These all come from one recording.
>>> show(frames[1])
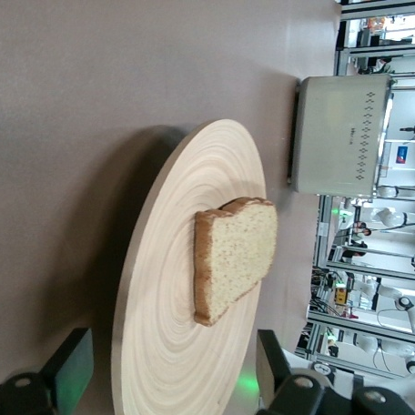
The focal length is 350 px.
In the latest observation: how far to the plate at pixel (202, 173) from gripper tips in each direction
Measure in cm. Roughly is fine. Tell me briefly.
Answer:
To get to the plate at pixel (202, 173): 2 cm right, 9 cm up and 15 cm forward.
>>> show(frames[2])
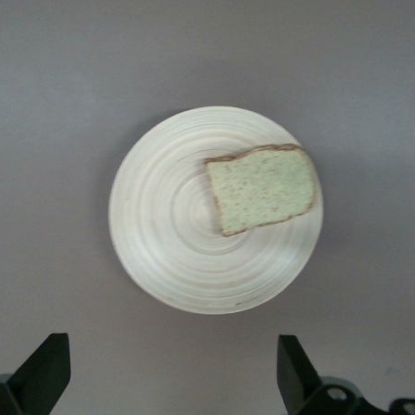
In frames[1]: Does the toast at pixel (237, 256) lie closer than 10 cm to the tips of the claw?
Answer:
no
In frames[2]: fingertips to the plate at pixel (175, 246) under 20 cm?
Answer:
no
